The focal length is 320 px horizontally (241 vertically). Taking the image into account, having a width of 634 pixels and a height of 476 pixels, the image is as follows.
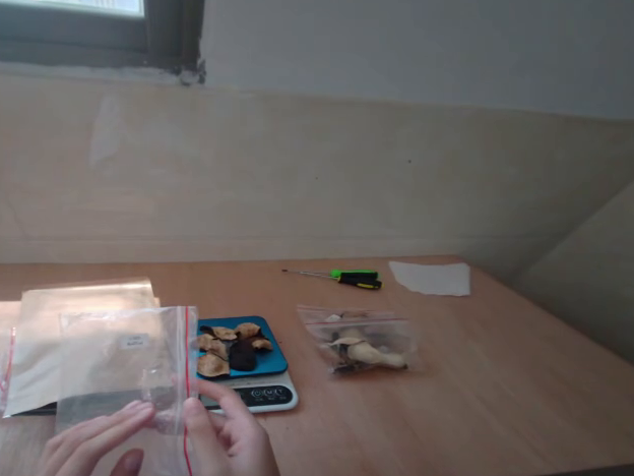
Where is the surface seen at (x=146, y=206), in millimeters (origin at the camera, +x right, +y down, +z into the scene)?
(-282, -78, 521)

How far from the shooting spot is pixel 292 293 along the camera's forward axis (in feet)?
1.898

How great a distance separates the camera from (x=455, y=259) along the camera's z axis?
85.9cm

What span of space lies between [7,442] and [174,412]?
0.754 feet

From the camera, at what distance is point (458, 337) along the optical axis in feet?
1.857

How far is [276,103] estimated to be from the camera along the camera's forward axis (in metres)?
0.532

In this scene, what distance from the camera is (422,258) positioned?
2.717 feet

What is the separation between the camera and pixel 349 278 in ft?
2.199

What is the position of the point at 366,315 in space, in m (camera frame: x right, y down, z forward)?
(0.080, 0.166, 0.548)

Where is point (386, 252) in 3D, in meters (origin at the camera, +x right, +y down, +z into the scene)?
(0.142, 0.046, 0.785)

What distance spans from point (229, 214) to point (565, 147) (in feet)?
2.135

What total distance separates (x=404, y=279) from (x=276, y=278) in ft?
0.869

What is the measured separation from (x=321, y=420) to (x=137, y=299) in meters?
0.317

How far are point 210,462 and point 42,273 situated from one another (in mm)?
574

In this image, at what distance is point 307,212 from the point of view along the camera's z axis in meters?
0.653

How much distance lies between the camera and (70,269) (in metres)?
0.521

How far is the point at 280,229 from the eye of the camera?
64.9 cm
